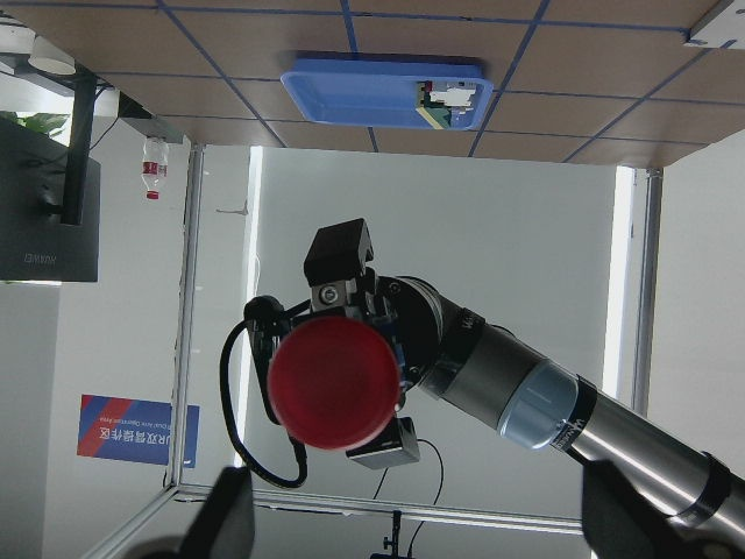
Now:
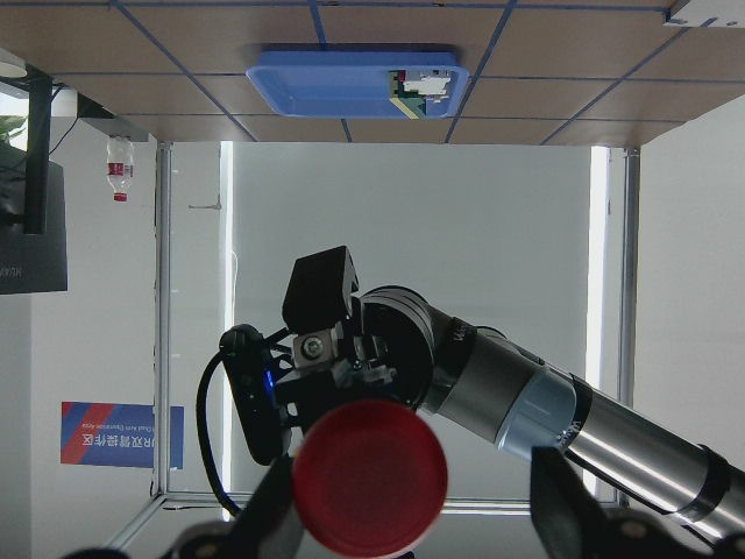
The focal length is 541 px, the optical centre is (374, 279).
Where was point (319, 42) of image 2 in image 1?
[351, 51]
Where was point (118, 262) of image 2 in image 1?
[145, 261]
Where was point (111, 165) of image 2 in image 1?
[146, 164]
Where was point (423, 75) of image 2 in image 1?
[449, 86]
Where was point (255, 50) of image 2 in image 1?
[290, 57]
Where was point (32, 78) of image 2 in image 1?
[78, 77]
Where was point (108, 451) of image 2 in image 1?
[124, 446]
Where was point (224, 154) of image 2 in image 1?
[253, 160]
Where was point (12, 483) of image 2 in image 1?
[29, 471]
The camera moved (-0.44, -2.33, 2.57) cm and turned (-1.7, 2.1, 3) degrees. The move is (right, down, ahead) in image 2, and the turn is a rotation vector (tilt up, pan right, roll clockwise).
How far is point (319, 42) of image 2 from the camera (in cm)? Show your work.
Match in image 1: (351, 51)
Lens distortion: small
Corrected for the turn = (351, 51) rotated by (1.7, -2.1, -3) degrees = (318, 33)
Disparity in y = 33 - 42 = -9 px, too small to triangulate
Depth by eye ≈ 76.2 cm
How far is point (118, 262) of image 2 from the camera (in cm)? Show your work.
Match in image 1: (145, 261)
Lens distortion: small
Corrected for the turn = (145, 261) rotated by (1.7, -2.1, -3) degrees = (120, 257)
Disparity in y = 257 - 262 = -5 px, too small to triangulate
Depth by eye ≈ 244.6 cm
